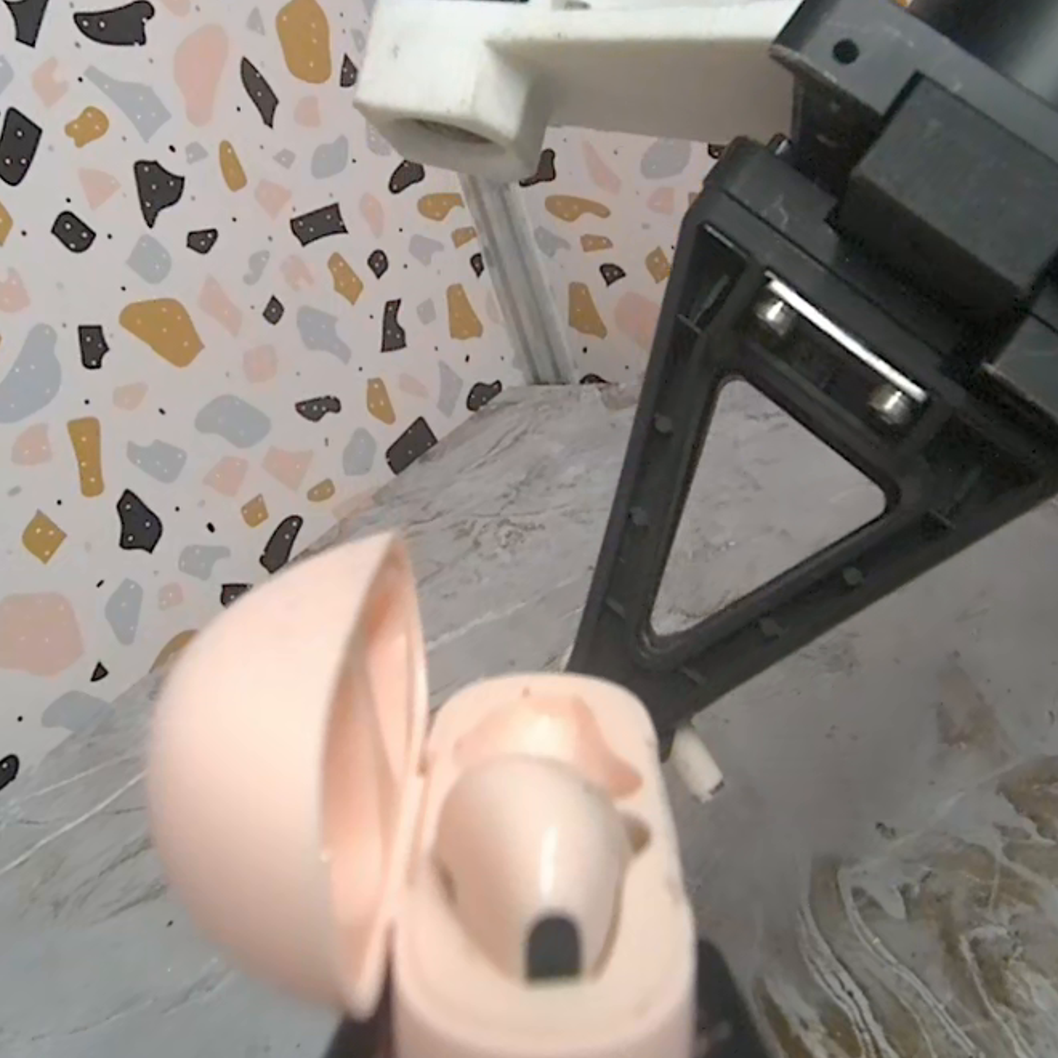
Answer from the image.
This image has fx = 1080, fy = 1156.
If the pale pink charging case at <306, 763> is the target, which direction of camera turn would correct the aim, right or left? left
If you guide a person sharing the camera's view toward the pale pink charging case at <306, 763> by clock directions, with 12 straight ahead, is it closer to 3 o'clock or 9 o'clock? 9 o'clock
